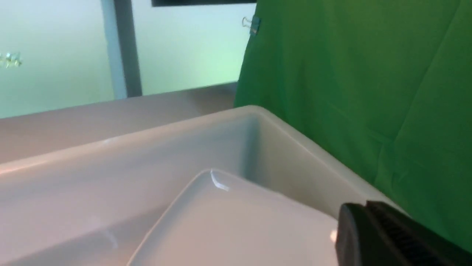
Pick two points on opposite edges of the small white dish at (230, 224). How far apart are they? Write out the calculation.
Physical span ~ 23.7 cm
Edges: (160, 217), (332, 217)
Apparent span = 332 - 160 = 172 px
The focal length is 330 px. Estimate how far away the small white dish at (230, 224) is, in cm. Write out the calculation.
Depth = focal length * physical span / apparent span = 330 * 23.7 / 172 = 45.5 cm
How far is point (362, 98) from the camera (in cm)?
42.5
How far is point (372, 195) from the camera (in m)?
0.424
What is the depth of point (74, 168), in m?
0.413
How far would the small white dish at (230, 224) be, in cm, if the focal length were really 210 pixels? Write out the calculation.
Depth = focal length * physical span / apparent span = 210 * 23.7 / 172 = 28.9 cm
